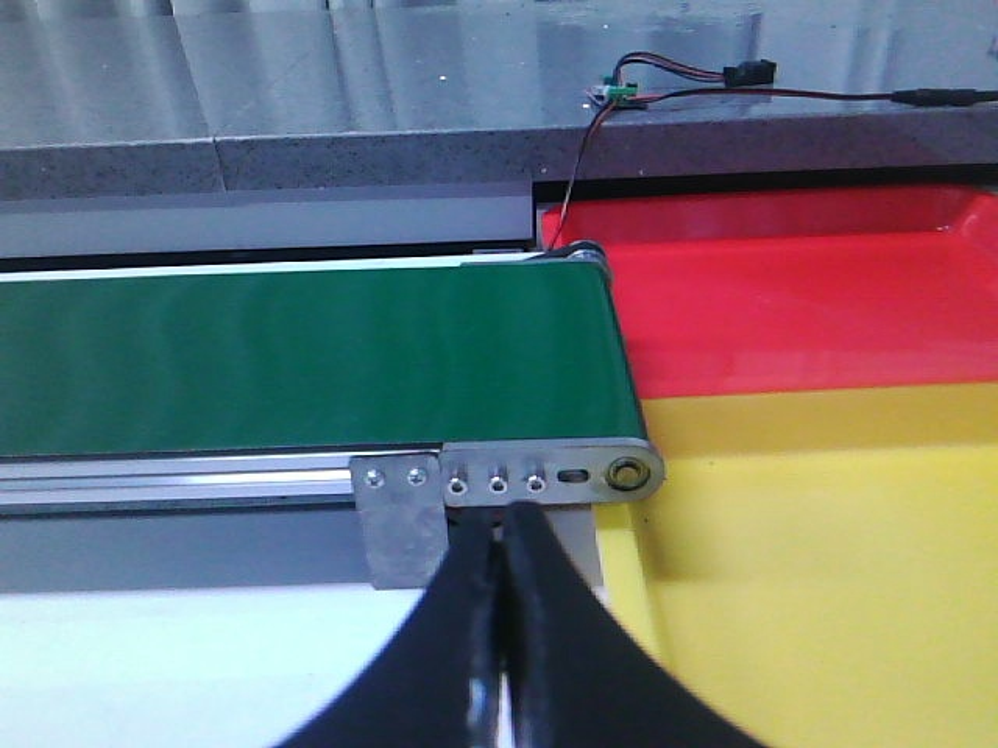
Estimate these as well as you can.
fingertips to the red tray @ [811, 314], forward component along the gripper's pointing direction only?
A) 14.4 inches
B) 7.0 inches

A

Give the horizontal offset in the image from the fingertips to the red tray @ [811, 314].
A) left 7.9 inches
B) right 7.9 inches

B

Is the yellow tray @ [827, 561] less than 6 inches away from the gripper tips or not?
A) No
B) Yes

A

